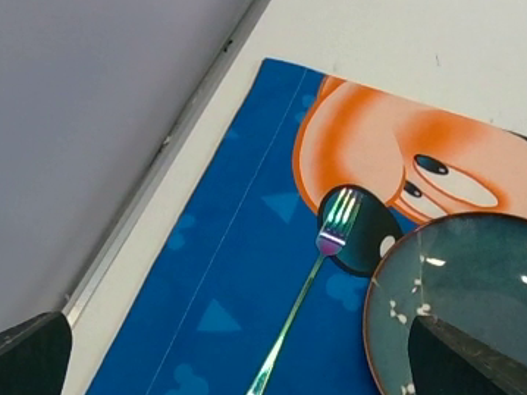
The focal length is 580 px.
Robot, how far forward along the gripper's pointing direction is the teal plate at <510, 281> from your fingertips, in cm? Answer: 20.0 cm
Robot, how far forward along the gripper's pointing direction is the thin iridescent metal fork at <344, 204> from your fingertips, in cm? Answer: 27.4 cm
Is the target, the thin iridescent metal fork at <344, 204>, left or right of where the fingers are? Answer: Right
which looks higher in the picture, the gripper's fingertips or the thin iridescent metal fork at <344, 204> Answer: The thin iridescent metal fork at <344, 204>
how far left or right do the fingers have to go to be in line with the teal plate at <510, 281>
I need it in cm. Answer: 20.7 cm right
